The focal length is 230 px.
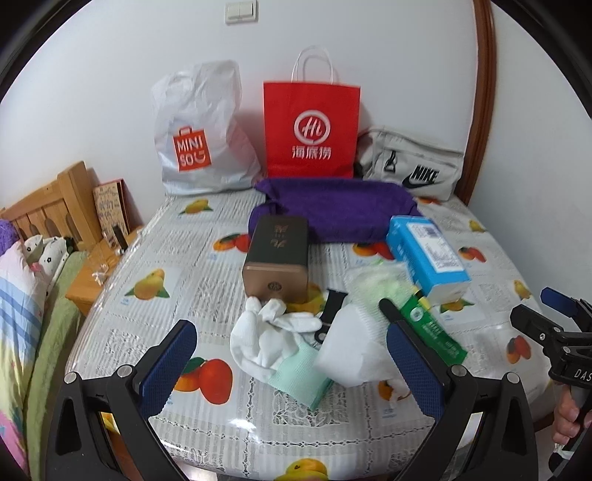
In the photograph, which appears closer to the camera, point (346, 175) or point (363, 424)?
point (363, 424)

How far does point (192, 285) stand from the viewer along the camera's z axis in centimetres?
31.5

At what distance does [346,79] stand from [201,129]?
42.2 cm

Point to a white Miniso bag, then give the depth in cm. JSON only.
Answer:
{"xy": [200, 133], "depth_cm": 39.9}

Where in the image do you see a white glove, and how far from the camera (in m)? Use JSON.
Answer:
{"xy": [272, 333], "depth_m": 0.230}

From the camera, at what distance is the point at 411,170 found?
514 mm

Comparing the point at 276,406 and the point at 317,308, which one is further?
the point at 317,308

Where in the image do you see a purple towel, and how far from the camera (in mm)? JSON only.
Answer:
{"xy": [333, 211], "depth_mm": 474}

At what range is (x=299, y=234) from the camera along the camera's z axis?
0.314m

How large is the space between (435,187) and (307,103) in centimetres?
41.7

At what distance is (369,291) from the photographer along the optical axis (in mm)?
254

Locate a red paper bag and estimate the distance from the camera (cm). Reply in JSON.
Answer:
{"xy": [311, 130], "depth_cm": 47.9}

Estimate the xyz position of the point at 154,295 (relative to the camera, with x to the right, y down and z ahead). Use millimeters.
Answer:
(-209, 59, 295)

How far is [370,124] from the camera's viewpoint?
0.571 metres

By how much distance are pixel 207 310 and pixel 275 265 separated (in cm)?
11.3

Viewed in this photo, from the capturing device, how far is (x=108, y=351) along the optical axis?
215 millimetres

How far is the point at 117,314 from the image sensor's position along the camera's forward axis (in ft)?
0.855

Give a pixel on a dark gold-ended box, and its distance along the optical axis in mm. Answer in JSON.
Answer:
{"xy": [279, 259], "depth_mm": 275}

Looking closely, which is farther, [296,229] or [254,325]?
[296,229]

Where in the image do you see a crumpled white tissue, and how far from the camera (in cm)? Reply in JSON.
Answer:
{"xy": [352, 352], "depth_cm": 21.2}

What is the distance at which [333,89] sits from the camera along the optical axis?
16.15 inches

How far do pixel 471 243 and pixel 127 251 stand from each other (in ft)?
2.510

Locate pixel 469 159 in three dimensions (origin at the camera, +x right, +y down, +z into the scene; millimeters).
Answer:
(649, -357, 588)
